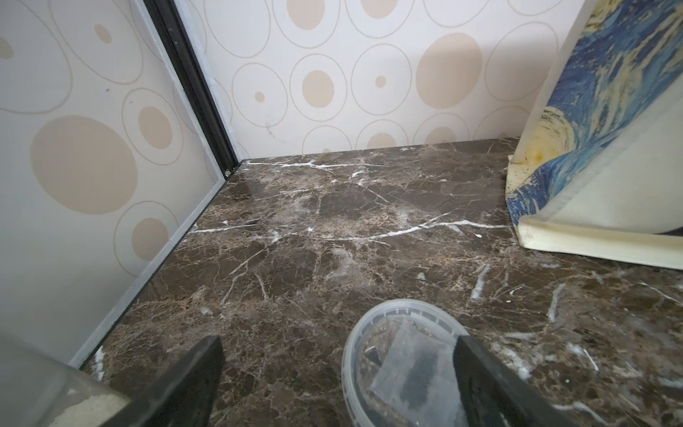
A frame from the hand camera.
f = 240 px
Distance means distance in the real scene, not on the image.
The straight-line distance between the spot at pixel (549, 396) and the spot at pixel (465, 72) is 418 millimeters.
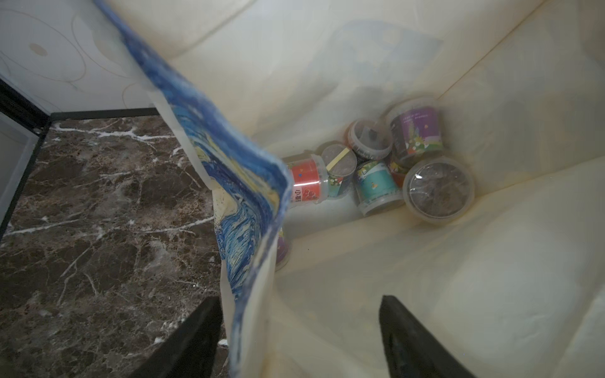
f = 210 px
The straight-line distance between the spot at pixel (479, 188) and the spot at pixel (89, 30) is 579 millimeters.
